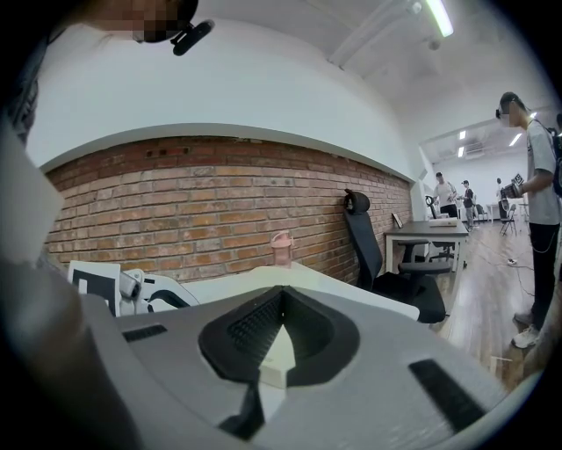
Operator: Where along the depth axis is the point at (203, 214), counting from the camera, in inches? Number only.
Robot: 21.6
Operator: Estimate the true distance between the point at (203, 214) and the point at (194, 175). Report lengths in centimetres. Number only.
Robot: 19.2
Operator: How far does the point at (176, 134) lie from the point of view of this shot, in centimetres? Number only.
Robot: 44.3
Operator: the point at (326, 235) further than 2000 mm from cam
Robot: no
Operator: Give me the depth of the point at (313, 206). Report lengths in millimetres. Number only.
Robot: 813
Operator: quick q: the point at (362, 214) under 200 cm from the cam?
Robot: yes
